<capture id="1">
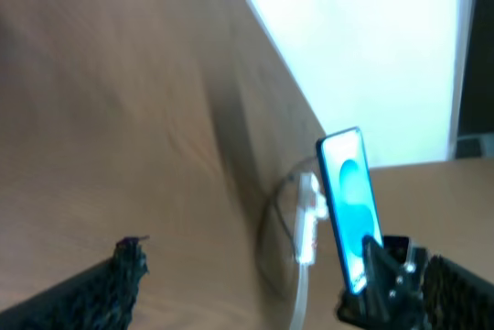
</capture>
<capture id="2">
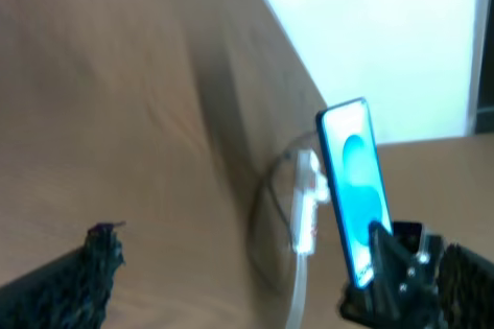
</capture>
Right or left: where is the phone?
right
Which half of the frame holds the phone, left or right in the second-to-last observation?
right
